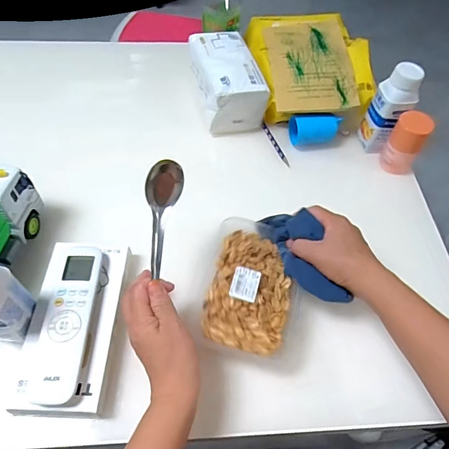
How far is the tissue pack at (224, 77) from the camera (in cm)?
63.6
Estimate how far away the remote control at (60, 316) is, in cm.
42.0
